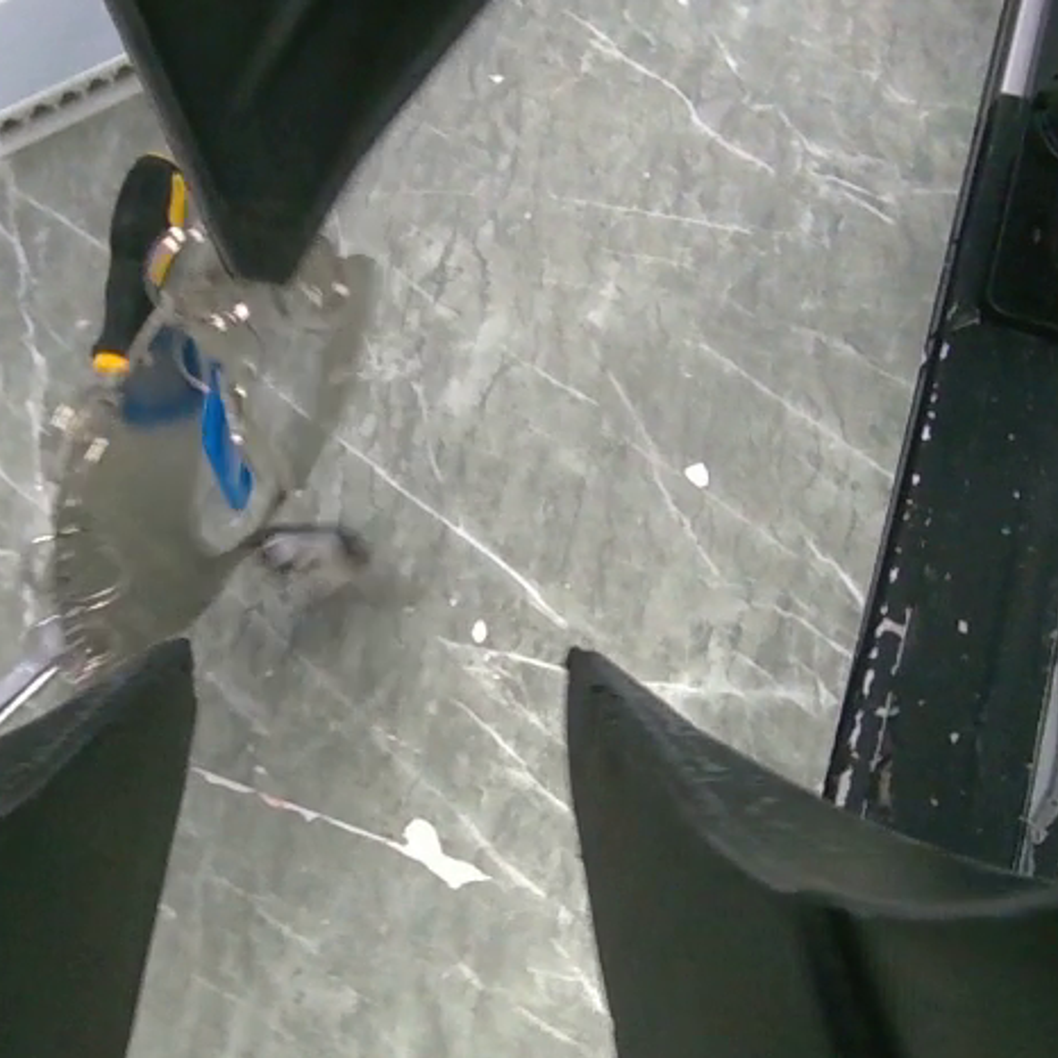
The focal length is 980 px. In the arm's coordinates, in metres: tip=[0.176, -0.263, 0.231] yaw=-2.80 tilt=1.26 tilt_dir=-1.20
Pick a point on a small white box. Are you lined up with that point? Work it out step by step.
Small white box: pixel (28, 62)
Spot straight below the gripper: (455, 823)
Error right in the picture ~ -0.200 m
Error up in the picture ~ 0.343 m
Picture right, in the arm's axes = (cos(yaw), sin(yaw)) = (cos(-2.80), sin(-2.80)) = (-0.942, -0.335)
Picture up, in the arm's axes = (-sin(yaw), cos(yaw)) = (0.335, -0.942)
Move = error right * picture right + error up * picture up = -0.200 * (-0.942, -0.335) + 0.343 * (0.335, -0.942) = (0.303, -0.256) m
Target = tip + move = (0.176, -0.263) + (0.303, -0.256) = (0.479, -0.519) m
Distance to move = sqrt(0.303**2 + (-0.256)**2) = 0.397 m
Lined up (within 0.02 m)? 0.397 >= 0.02, so no
